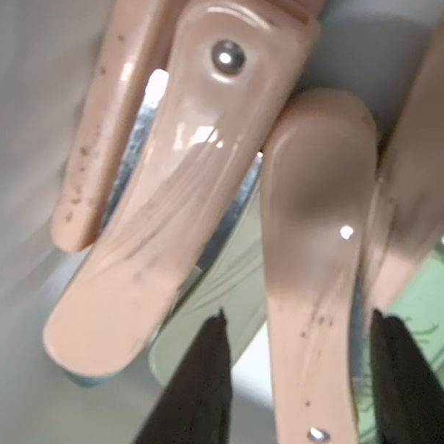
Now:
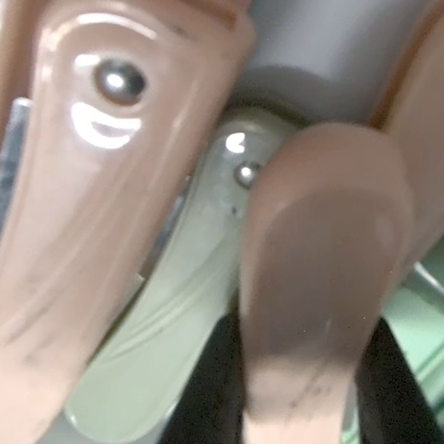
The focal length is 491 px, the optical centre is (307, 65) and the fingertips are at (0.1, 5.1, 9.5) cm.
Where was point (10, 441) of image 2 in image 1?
[112, 356]
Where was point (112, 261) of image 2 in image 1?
[208, 197]
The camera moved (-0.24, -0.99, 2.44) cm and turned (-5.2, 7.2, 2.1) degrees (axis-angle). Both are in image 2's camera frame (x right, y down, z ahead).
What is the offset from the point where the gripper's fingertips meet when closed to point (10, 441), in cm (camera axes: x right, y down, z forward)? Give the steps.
Match in image 1: (112, 356)
Lens distortion: small
Without the rotation = (112, 356) rotated by (5.2, -7.2, -2.1) degrees = (59, 321)
Parallax in y = 321 − 441 = -120 px
Pixels from centre = 321 − 65 = 256 px
Depth = (focal length × move down − pixels from centre × move ahead) / parallax = (491 × (-0.99) − 256 × 2.44) / (-120) = (-486.09 − 624.64) / (-120) = -1110.73 / (-120) = 9.3 cm
Right of the camera ≈ -5.6 cm
Down from the camera ≈ 6.6 cm
From the fingertips = (right, down, depth) − fingertips = (-5.6, 6.6, 9.3) − (0.1, 5.1, 9.5) = (-5.7, 1.5, -0.2) cm
Would closing now pinch that exact spot? no
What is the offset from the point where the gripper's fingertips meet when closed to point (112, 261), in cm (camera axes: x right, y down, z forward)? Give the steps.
Match in image 1: (208, 197)
Lens distortion: small
Without the rotation = (208, 197) rotated by (5.2, -7.2, -2.1) degrees = (149, 158)
Parallax in y = 158 − 261 = -103 px
Pixels from centre = 158 − 65 = 93 px
Depth = (focal length × move down − pixels from centre × move ahead) / parallax = (491 × (-0.99) − 93 × 2.44) / (-103) = (-486.09 − 226.92) / (-103) = -713.01 / (-103) = 6.9 cm
Right of the camera ≈ -2.8 cm
Down from the camera ≈ 2.6 cm
From the fingertips = (right, down, depth) − fingertips = (-2.8, 2.6, 6.9) − (0.1, 5.1, 9.5) = (-2.9, -2.5, -2.6) cm
Would closing now pinch that exact spot? no
